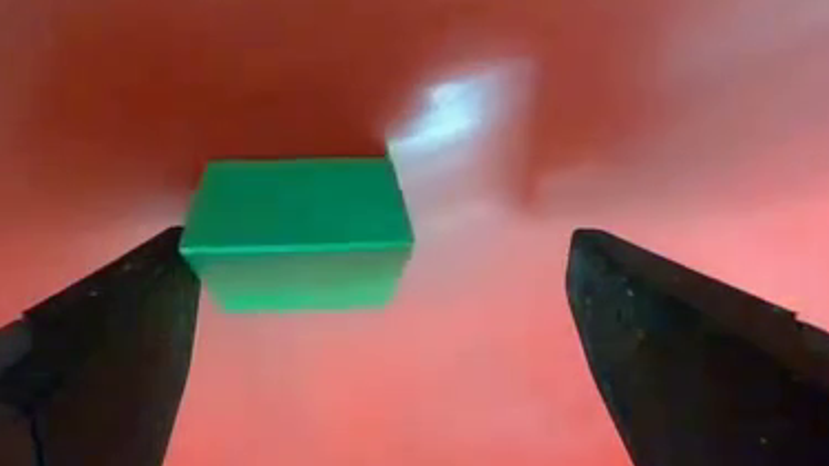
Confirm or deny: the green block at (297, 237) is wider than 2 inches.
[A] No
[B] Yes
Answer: [A] No
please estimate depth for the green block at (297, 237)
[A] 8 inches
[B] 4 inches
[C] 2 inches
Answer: [B] 4 inches
